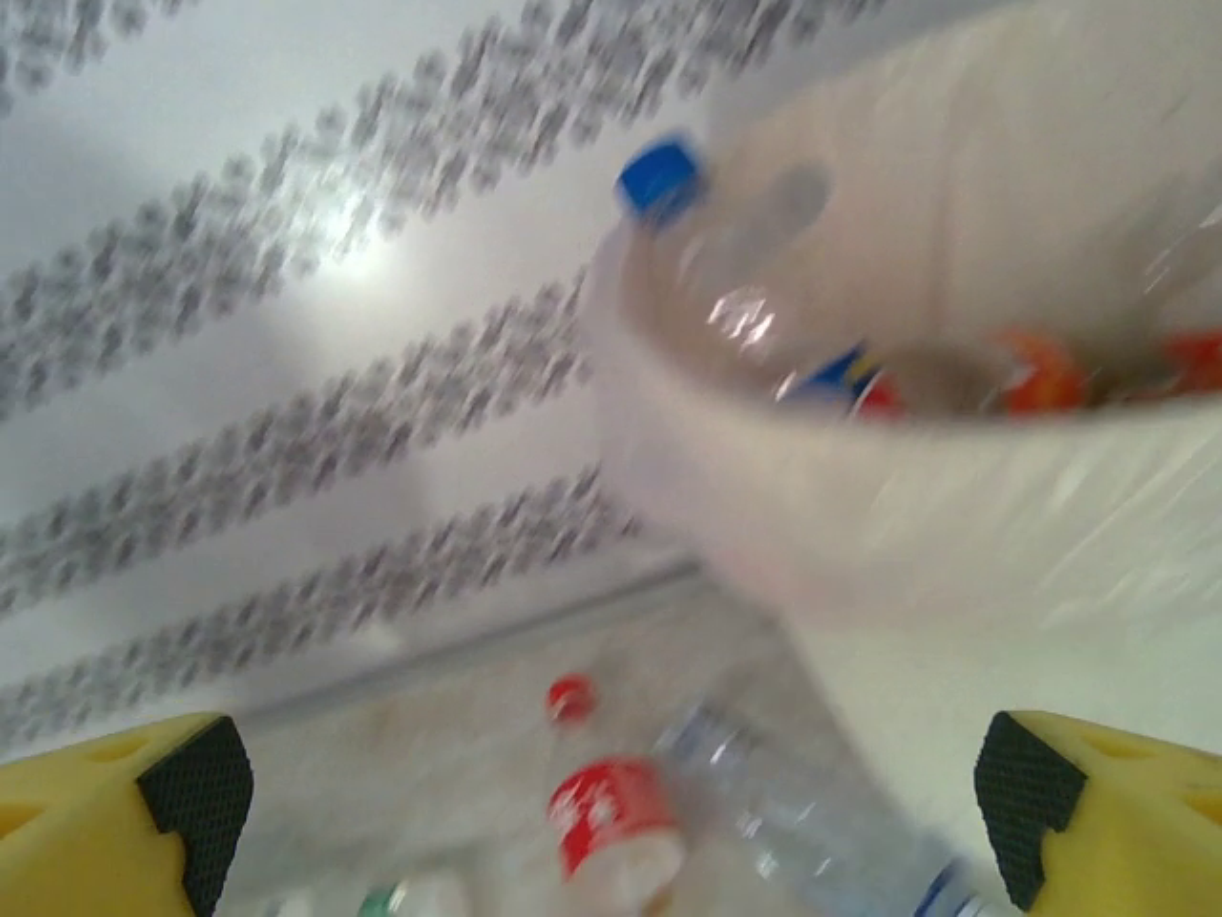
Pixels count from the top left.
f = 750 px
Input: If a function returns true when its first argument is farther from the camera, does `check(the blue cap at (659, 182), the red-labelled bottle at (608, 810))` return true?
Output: no
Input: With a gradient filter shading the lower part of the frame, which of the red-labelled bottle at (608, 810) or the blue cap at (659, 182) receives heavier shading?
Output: the red-labelled bottle
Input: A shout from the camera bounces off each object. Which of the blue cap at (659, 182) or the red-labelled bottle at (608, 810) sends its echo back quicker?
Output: the blue cap
